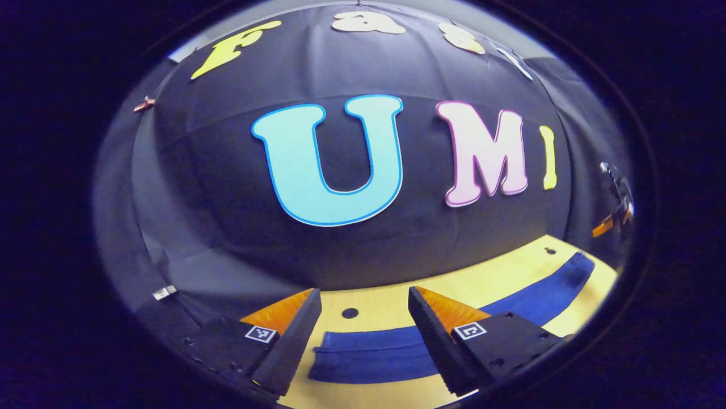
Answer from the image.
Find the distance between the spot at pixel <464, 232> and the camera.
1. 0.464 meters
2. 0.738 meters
1. 0.464 meters

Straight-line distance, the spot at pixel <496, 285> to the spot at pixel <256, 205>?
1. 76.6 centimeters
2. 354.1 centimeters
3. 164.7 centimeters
1. 76.6 centimeters

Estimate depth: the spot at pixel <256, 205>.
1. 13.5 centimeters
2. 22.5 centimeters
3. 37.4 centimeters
3. 37.4 centimeters

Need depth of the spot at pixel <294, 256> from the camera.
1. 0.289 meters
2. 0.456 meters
2. 0.456 meters

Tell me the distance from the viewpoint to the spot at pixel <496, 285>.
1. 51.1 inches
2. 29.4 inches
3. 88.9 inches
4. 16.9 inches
4. 16.9 inches

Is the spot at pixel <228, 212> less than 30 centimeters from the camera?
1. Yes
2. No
2. No

